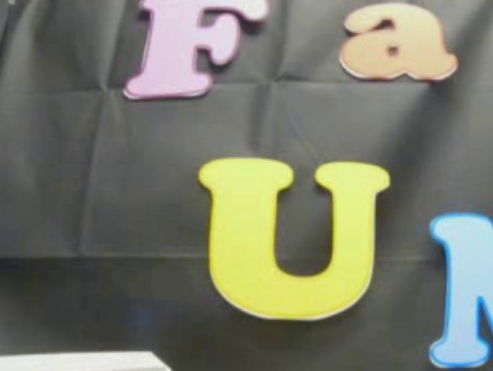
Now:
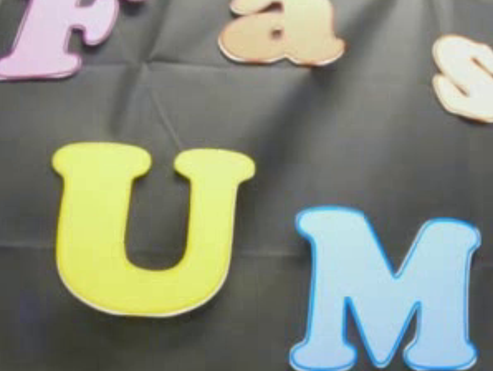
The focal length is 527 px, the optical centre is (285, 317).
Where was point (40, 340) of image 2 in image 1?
[186, 344]
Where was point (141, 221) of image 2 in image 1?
[288, 230]
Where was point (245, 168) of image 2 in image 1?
[381, 179]
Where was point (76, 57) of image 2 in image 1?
[206, 76]
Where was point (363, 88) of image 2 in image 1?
[478, 100]
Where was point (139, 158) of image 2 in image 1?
[282, 171]
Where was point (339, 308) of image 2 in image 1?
[473, 308]
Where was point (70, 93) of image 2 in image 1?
[206, 111]
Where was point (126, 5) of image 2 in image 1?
[246, 25]
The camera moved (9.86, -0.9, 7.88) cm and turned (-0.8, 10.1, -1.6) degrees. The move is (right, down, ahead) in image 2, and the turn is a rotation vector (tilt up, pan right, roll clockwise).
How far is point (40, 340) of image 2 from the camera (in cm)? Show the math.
Same point in image 1: (186, 344)
Lens distortion: too large to triangulate
Estimated depth ~ 88.7 cm
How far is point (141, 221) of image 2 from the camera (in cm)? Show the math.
Same point in image 1: (288, 230)
Lens distortion: too large to triangulate
Estimated depth ~ 93.9 cm
